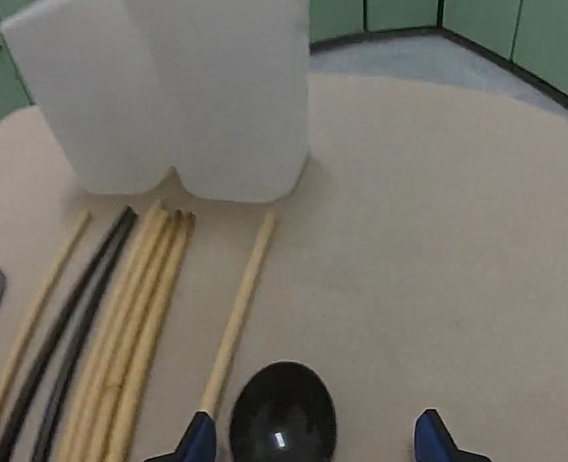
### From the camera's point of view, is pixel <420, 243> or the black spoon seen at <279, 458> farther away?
Pixel <420, 243>

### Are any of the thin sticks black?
Yes, some are black.

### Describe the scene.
A pale tabletop holds several thin tan and black sticks, with a white object with rounded corners behind them. A shiny black spoon-like utensil is at the bottom, near the dark tips of the gripper. Green panels are visible in the background.

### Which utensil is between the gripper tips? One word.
Spoon

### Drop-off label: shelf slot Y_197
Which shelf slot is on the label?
The label gives shelf slot Y_197.

